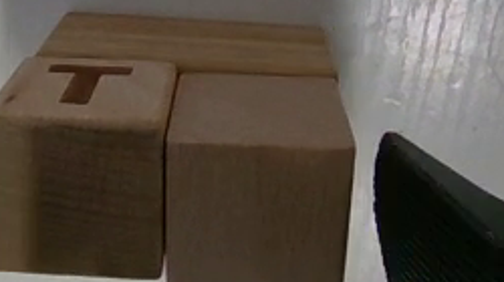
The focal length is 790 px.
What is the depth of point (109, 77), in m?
0.143
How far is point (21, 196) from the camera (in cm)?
12.7
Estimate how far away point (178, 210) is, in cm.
12.6
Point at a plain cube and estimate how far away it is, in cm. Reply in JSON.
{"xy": [255, 184], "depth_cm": 12.5}
